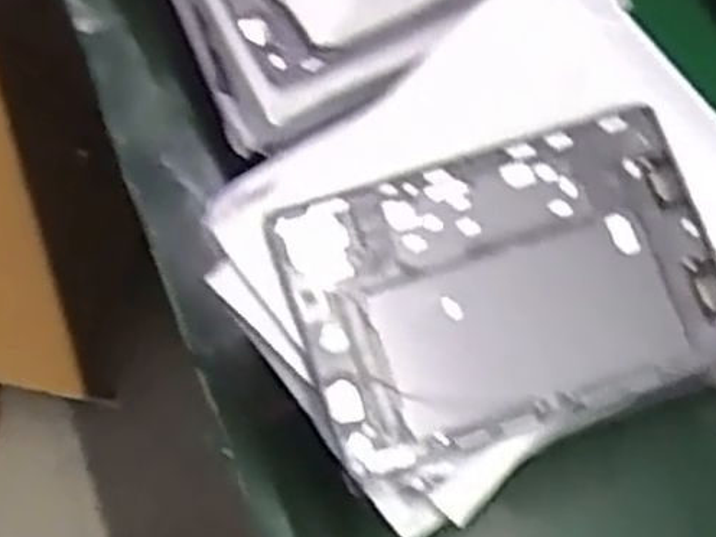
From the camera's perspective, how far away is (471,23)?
0.734 meters

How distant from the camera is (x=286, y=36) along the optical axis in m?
0.750

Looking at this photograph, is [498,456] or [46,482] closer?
[498,456]

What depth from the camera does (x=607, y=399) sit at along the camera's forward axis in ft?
2.134

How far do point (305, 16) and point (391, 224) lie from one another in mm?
186

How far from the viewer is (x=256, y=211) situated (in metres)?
0.665

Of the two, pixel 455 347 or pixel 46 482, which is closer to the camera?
pixel 455 347

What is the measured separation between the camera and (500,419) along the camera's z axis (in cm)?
63.3

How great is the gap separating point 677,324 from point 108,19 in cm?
49.7

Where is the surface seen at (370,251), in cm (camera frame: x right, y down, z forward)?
(0.7, -1.0, 64.7)

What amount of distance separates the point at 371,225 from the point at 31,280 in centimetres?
74.1

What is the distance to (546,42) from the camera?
2.331 ft

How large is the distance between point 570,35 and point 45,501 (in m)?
0.975

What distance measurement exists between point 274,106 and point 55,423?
803 mm

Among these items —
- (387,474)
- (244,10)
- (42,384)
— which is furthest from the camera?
(42,384)

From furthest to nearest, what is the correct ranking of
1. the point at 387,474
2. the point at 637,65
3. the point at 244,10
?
1. the point at 244,10
2. the point at 637,65
3. the point at 387,474

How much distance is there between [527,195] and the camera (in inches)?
26.54

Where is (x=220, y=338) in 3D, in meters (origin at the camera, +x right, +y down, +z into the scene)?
(-0.098, 0.050, 0.788)

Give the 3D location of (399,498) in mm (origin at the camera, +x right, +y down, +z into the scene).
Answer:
(23, 129, 623)

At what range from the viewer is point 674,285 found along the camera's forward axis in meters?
0.668

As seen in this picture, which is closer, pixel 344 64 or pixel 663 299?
pixel 663 299

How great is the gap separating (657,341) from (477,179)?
0.464ft

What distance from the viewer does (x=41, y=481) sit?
1399 millimetres
